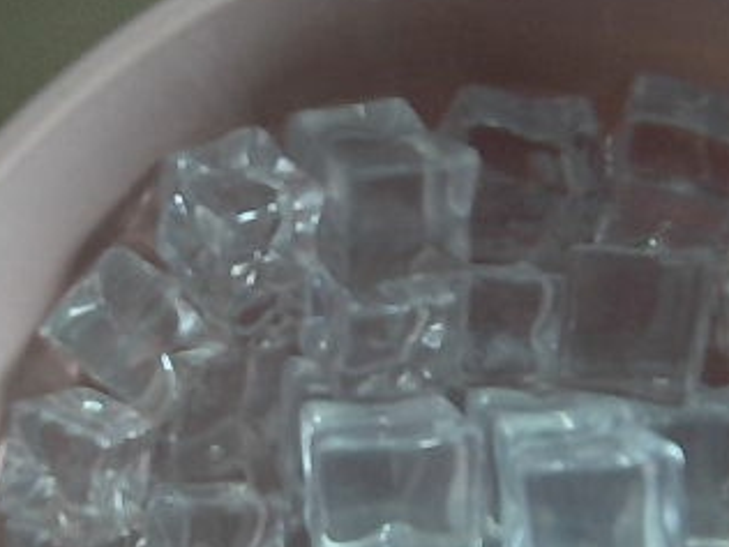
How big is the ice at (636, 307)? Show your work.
Physical span ≈ 2.2 cm
Edges: (629, 393), (642, 250)
Span in pixels = √((642 − 629)² + (393 − 250)²) = 144 px
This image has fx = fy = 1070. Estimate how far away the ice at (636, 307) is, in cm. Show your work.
Depth = focal length × physical span ÷ span in pixels = 1070 × 2.2 ÷ 144 = 16.3 cm
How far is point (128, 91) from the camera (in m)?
0.122
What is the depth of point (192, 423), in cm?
16.8
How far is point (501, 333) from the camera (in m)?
0.164
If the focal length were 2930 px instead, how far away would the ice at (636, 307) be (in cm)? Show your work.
Depth = focal length × physical span ÷ span in pixels = 2930 × 2.2 ÷ 144 = 44.8 cm
